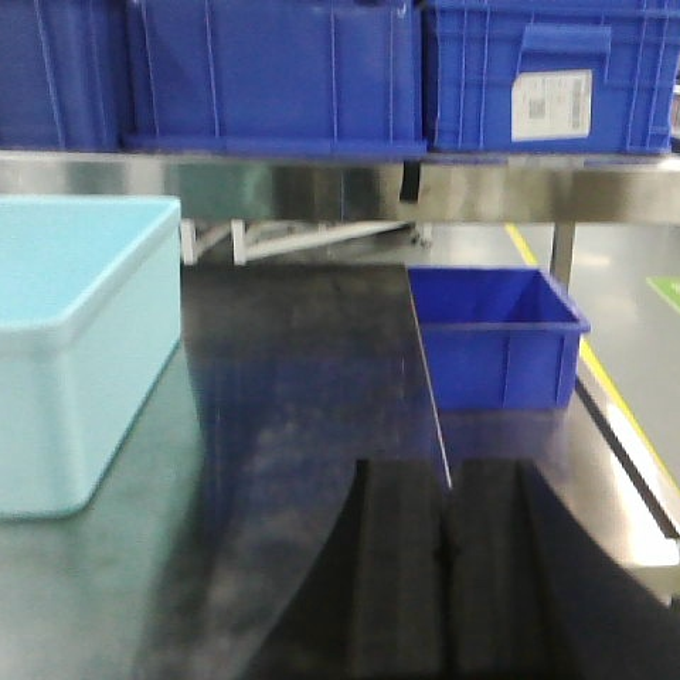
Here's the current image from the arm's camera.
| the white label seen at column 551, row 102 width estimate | 92 mm |
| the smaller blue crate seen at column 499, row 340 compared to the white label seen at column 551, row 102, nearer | The white label |
